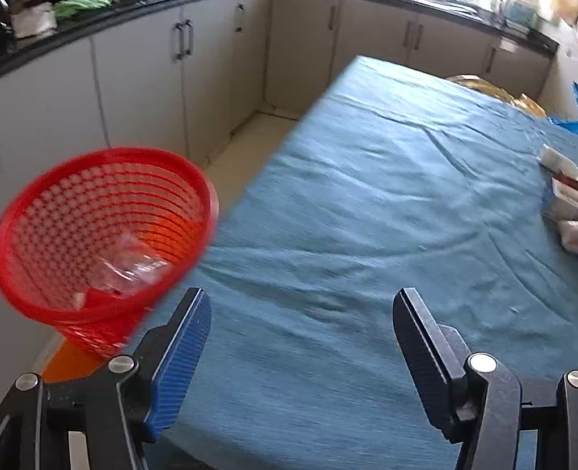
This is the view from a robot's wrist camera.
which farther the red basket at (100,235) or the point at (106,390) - The red basket at (100,235).
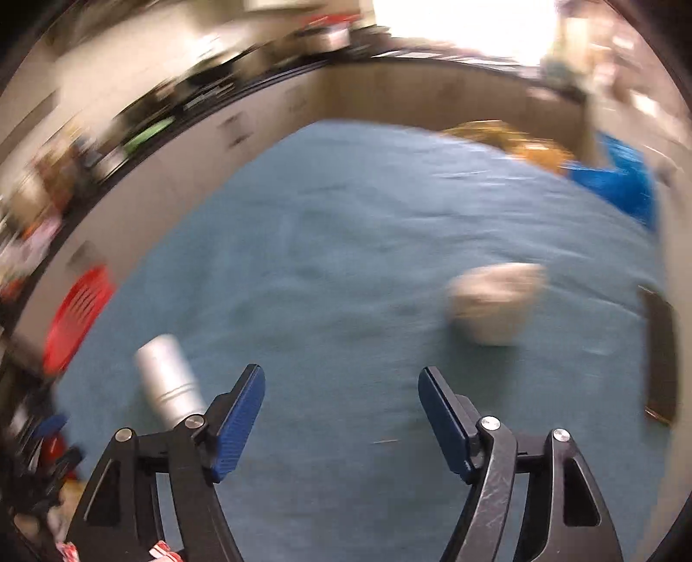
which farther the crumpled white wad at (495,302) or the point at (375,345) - The point at (375,345).
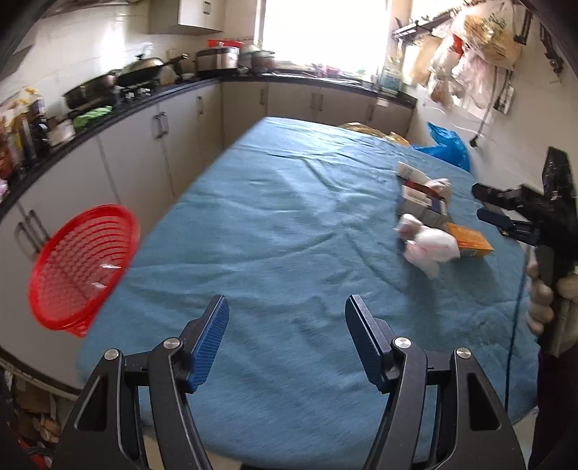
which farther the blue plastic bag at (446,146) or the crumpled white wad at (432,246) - The blue plastic bag.
